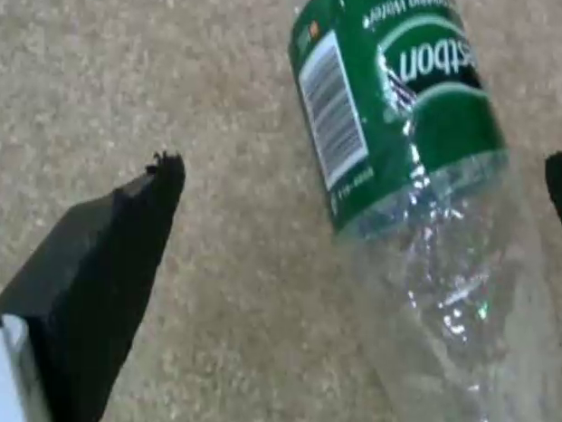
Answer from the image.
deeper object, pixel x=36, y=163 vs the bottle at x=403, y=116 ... pixel x=36, y=163
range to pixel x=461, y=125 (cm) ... 11.5
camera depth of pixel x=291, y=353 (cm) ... 15.8
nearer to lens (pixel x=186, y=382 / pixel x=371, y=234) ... pixel x=371, y=234
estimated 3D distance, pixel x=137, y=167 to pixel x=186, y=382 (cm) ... 6.4
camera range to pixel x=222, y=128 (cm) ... 18.0
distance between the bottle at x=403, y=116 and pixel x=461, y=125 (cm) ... 1.6
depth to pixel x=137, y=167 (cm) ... 17.6
